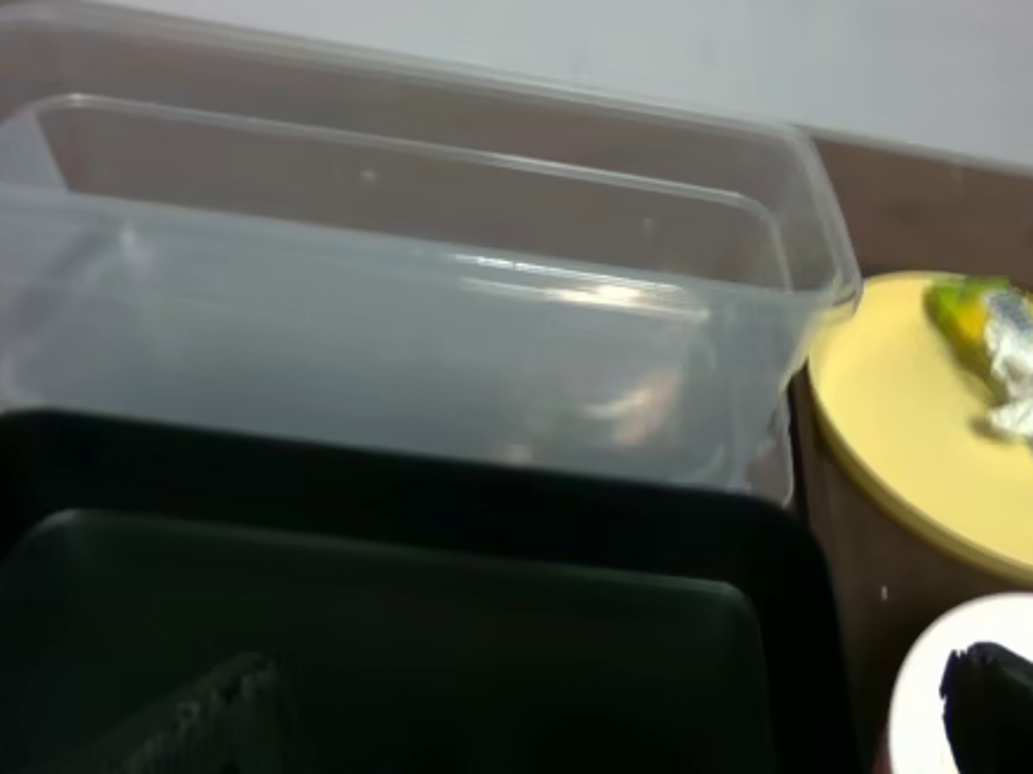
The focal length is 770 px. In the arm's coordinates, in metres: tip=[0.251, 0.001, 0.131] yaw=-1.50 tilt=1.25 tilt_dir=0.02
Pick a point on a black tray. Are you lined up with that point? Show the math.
Black tray: at (71, 542)
Spot straight below the gripper: below the image
Gap right in the image: about -0.156 m
Gap up in the image: about 0.101 m
Image right, in the arm's axes = (cos(yaw), sin(yaw)) = (cos(-1.50), sin(-1.50)) = (0.071, -0.997)
Image up, in the arm's axes = (-sin(yaw), cos(yaw)) = (0.997, 0.071)
Move = gap right * image right + gap up * image up = -0.156 * (0.071, -0.997) + 0.101 * (0.997, 0.071) = (0.090, 0.163) m
Goal = tip + move = (0.251, 0.001) + (0.090, 0.163) = (0.341, 0.164) m
Length of the move = sqrt(0.090^2 + 0.163^2) = 0.186 m
Lined up (within 0.02 m)? 0.186 >= 0.02, so no
